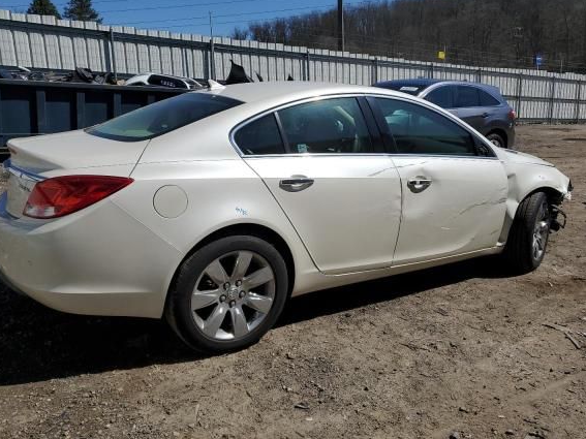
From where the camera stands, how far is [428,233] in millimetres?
4047

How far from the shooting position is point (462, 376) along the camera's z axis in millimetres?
3200

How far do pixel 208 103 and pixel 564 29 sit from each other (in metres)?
81.8

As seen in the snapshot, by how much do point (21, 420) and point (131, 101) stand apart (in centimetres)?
718

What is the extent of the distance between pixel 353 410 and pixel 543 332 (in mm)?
1673

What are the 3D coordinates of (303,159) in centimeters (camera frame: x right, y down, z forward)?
(6, -36, 345)

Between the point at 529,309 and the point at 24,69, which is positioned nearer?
the point at 529,309

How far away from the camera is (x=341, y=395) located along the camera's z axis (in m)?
2.97

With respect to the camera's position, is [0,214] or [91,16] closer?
[0,214]

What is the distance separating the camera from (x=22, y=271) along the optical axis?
9.61 feet

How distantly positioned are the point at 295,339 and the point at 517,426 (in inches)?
54.0

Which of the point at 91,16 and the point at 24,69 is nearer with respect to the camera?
the point at 24,69

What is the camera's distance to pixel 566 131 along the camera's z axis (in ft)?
75.3

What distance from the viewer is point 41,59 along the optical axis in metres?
15.9

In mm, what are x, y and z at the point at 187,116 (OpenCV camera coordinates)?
(-643, -631, 3480)

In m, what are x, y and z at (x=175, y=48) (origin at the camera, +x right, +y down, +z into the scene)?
(-3.75, -5.47, 18.13)

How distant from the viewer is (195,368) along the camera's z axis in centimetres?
318

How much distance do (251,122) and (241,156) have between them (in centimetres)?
26

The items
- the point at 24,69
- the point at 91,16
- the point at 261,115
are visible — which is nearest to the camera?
the point at 261,115

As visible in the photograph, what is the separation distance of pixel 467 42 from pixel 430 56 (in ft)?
142

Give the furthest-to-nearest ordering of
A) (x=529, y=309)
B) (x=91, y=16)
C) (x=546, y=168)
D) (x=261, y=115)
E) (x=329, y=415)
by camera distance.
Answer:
(x=91, y=16) > (x=546, y=168) > (x=529, y=309) > (x=261, y=115) > (x=329, y=415)

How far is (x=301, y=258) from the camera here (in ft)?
11.3

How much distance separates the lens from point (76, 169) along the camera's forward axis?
2.87 meters
